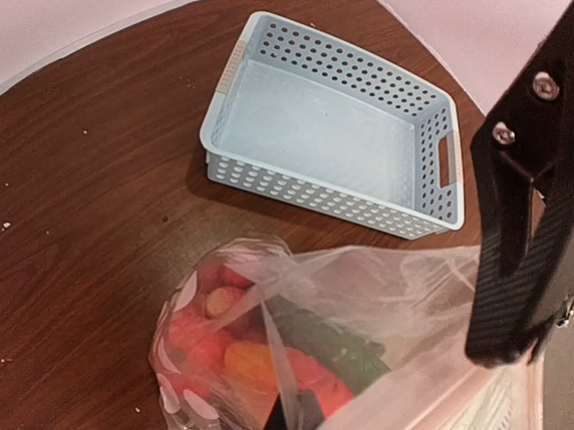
Looking through the camera, the spot at <180, 262> is about 32.6cm away.
The spot at <150, 105> appears at a camera distance of 37.0cm.
The range from the camera to the spot at <566, 122> is 4.7cm.
Relative to the spot at <92, 138>, the spot at <443, 152> is further back by 7.8cm.
From the lens, the spot at <87, 424> is about 24.4cm away.
